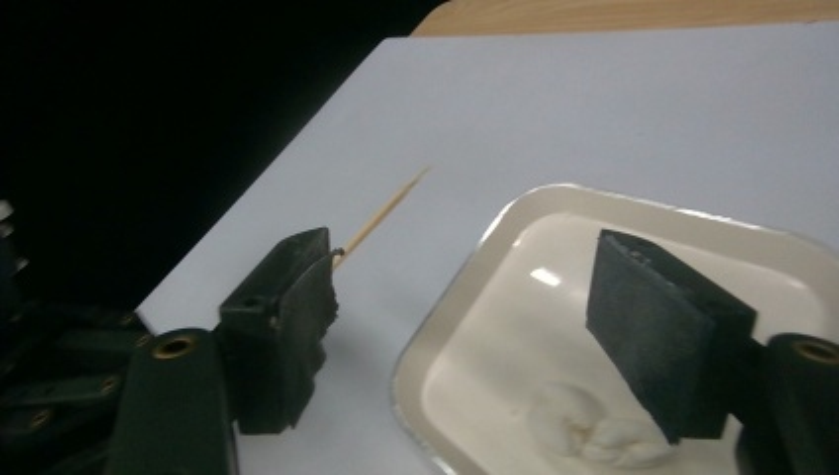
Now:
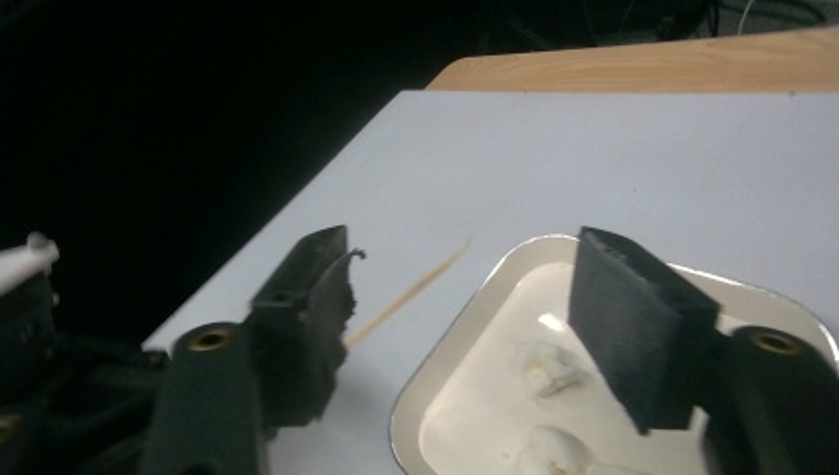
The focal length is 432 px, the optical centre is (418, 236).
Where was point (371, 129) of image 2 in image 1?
[353, 81]
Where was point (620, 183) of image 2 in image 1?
[625, 127]
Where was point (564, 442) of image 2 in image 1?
[577, 397]
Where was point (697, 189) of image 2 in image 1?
[708, 130]
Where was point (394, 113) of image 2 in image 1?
[378, 63]
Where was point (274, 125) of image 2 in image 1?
[248, 81]
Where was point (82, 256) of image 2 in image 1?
[52, 227]
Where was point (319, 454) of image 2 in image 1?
[319, 418]
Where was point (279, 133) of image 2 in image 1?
[255, 90]
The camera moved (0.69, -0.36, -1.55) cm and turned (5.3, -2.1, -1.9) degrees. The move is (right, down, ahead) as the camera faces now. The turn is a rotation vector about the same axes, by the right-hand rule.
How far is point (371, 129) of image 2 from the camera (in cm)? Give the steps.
Match in image 1: (353, 81)
Lens distortion: small
Without the rotation = (353, 81) rotated by (-5.3, 2.1, 1.9) degrees = (375, 124)
Disparity in y = 124 - 129 = -5 px, too small to triangulate
Depth by eye ~ 51.8 cm
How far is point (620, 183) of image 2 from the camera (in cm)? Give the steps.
Match in image 1: (625, 127)
Lens distortion: small
Without the rotation = (625, 127) rotated by (-5.3, 2.1, 1.9) degrees = (644, 174)
Disparity in x = 644 - 620 = 24 px
Pixels from centre = 644 - 418 = 226 px
Depth = (focal length * move right - pixels from centre * move ahead) / disparity = (432 * 0.69 - 226 * (-1.55)) / 24 = (298.08 - (-350.3)) / 24 = 648.38 / 24 = 27.0 cm
